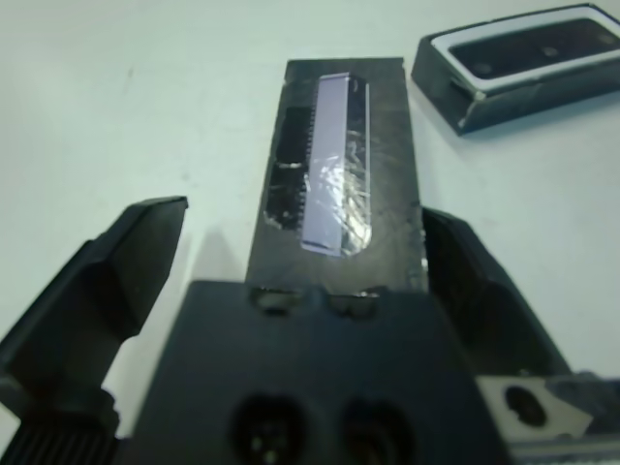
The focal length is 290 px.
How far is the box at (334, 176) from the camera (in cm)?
9.7
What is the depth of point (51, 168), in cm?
15.5
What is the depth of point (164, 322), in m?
0.109
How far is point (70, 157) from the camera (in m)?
0.158
